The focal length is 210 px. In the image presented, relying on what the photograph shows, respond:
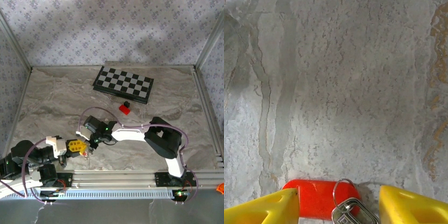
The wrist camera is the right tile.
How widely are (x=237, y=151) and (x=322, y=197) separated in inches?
2.73

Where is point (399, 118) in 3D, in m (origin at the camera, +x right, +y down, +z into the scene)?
(0.036, 0.004, 0.121)

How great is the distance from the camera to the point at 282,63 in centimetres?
14.8

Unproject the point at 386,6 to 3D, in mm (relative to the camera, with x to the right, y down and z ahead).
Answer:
(33, -68, 136)

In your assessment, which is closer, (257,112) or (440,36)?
(440,36)

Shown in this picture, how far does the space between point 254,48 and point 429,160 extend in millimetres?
141

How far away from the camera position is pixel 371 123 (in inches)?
4.89

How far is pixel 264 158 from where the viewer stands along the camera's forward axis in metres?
0.138

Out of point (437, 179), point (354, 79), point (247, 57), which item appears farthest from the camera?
point (247, 57)

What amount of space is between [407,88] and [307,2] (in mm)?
95

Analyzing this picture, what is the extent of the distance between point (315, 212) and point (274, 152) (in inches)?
1.82

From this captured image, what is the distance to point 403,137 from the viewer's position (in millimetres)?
118

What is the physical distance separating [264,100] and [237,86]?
0.086ft

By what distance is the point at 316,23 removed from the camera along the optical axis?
0.482 ft

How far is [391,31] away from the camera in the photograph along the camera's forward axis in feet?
0.432

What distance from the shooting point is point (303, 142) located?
13.3 centimetres

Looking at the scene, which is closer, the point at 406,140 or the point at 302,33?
the point at 406,140

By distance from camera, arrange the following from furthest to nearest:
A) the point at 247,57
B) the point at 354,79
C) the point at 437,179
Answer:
1. the point at 247,57
2. the point at 354,79
3. the point at 437,179

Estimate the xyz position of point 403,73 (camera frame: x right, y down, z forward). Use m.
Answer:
(0.040, -0.023, 0.125)

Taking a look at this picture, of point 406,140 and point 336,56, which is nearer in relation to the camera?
point 406,140

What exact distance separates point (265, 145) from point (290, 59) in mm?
61

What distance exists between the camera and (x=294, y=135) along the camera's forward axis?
5.33 inches

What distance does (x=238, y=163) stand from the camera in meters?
0.142
